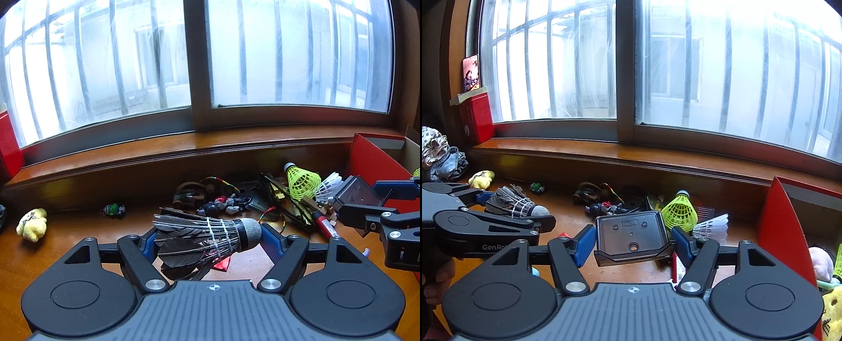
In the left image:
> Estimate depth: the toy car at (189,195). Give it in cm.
34.6 centimeters.
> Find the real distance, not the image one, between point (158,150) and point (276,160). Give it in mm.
228 millimeters.
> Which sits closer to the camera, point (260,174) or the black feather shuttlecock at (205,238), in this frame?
The black feather shuttlecock at (205,238).
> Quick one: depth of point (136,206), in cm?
36.6 centimeters.
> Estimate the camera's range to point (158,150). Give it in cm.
35.2 centimeters.
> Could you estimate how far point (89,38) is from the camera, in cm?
35.9 centimeters.
